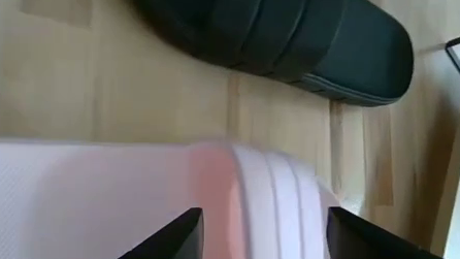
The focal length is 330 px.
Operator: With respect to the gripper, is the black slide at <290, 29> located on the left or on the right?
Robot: right
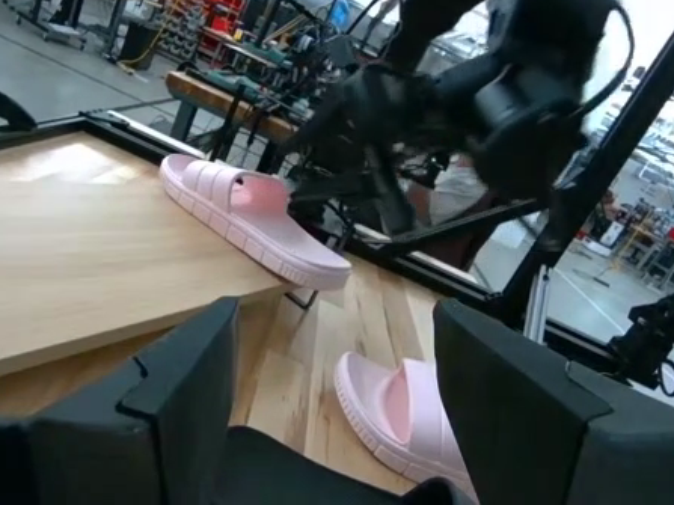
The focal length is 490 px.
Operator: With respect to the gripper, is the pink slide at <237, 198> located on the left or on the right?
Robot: left
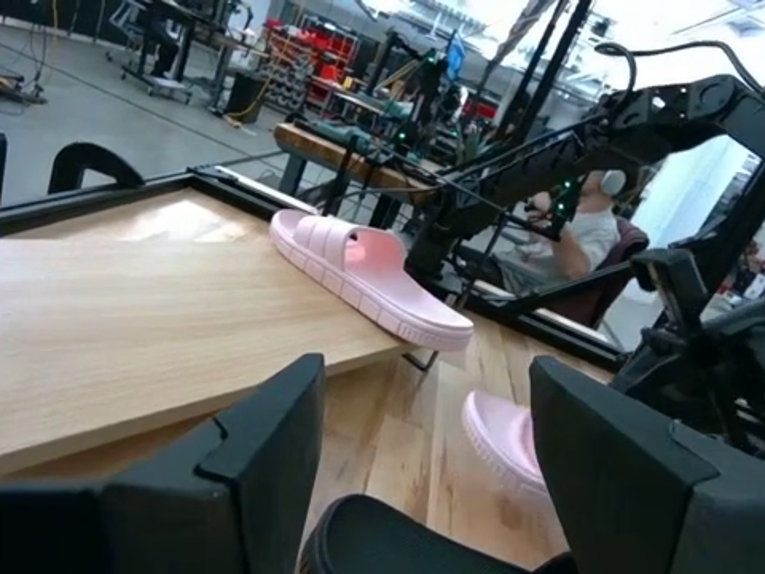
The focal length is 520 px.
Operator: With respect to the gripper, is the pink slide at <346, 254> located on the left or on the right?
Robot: left
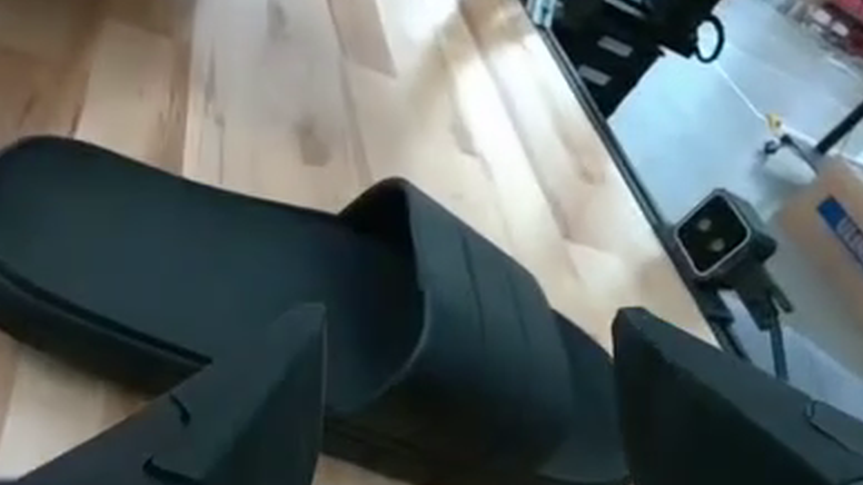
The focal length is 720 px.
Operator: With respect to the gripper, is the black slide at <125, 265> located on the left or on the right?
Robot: left
